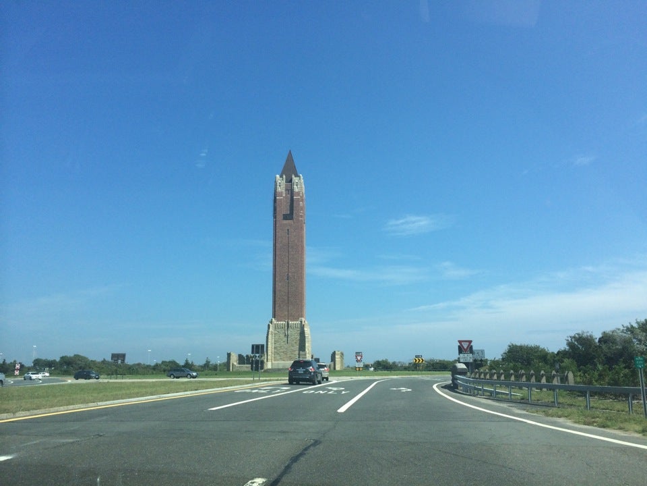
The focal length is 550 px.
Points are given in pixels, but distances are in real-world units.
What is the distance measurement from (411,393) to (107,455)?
72.0ft

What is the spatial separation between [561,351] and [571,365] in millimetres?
20574

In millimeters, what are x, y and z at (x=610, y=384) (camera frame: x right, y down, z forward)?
(14142, 6947, 26906)

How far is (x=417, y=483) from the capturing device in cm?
705

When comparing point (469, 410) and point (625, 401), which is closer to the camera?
point (469, 410)

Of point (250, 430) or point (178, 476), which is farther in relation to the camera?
point (250, 430)

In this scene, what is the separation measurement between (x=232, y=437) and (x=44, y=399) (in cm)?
1266

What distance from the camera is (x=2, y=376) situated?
158ft

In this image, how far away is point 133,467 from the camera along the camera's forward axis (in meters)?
7.84

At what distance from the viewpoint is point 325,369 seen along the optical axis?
48.2m

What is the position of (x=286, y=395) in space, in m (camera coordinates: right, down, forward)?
(-1.69, 6.99, 25.16)

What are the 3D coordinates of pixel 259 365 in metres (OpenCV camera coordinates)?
(-5.31, 10.09, 45.12)

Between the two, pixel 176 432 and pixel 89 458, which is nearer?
pixel 89 458

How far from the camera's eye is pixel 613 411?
17.2 metres

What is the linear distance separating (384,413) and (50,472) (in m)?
10.7

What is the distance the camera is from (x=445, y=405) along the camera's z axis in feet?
65.5

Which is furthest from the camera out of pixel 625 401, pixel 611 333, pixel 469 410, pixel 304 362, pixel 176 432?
pixel 611 333

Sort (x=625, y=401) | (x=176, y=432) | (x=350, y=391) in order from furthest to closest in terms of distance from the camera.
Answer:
(x=350, y=391)
(x=625, y=401)
(x=176, y=432)

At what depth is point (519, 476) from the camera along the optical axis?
7.48 metres

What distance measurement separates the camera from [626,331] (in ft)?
158

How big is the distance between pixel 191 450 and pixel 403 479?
152 inches

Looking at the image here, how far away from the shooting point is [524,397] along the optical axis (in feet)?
80.4

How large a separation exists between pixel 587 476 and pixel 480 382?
66.4ft
